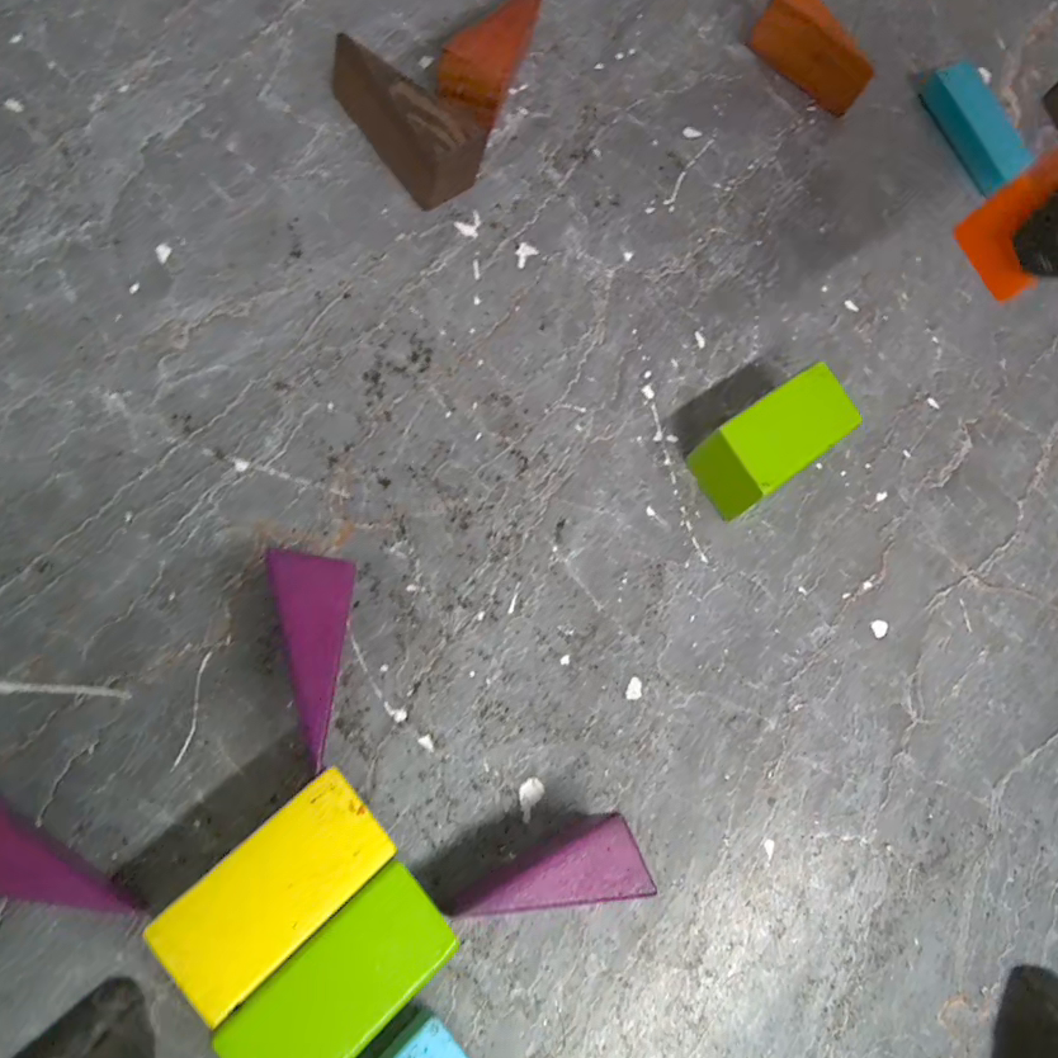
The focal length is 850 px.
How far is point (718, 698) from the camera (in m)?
0.31
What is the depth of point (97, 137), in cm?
29.9
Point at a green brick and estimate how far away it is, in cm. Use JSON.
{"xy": [317, 1010], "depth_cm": 22.0}
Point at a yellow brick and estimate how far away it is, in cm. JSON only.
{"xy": [225, 936], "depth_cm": 21.8}
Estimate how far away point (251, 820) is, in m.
0.25
